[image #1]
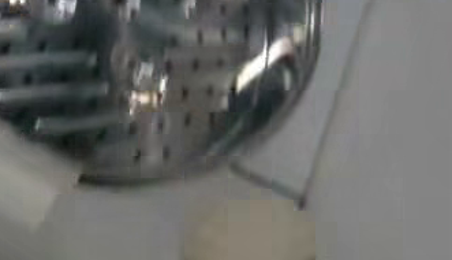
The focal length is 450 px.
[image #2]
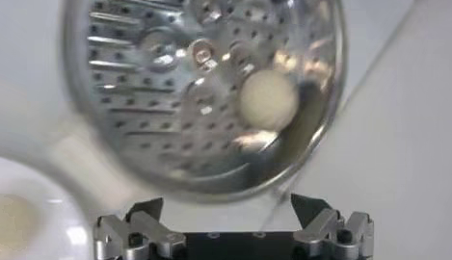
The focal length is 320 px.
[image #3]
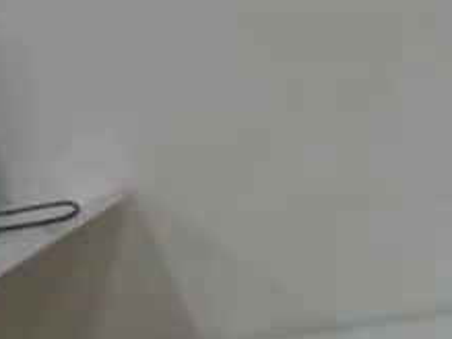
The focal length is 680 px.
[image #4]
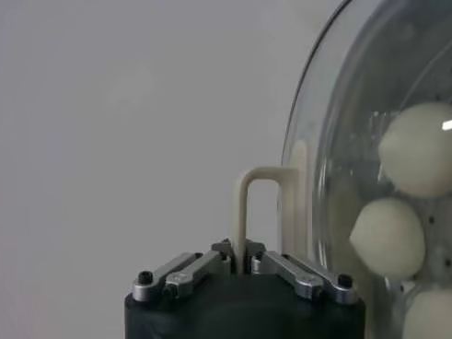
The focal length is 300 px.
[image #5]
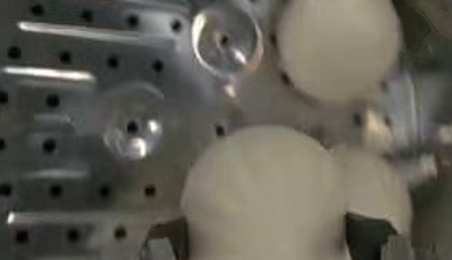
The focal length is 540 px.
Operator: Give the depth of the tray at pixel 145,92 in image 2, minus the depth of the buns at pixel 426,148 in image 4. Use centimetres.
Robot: 11.8 cm
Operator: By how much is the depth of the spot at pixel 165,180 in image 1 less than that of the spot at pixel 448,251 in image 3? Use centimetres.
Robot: 37.0 cm
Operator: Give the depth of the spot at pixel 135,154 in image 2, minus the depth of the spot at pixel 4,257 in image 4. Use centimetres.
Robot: -16.7 cm
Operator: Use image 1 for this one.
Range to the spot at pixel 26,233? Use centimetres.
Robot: ~43.5 cm
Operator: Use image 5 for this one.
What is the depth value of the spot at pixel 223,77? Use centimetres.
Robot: ~31.4 cm
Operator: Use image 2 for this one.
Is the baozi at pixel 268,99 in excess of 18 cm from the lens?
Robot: yes
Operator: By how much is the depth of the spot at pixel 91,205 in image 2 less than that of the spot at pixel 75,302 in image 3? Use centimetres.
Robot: 34.8 cm
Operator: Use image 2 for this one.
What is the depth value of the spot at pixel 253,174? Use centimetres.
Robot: ~36.2 cm
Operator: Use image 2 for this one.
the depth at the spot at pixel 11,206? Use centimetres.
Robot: ~40.2 cm
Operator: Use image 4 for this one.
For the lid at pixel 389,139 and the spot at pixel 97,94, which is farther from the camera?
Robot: the spot at pixel 97,94
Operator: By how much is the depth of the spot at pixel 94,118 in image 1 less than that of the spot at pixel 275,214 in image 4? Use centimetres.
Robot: 18.5 cm
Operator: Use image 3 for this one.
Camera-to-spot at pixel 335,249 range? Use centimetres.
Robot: ~71.5 cm
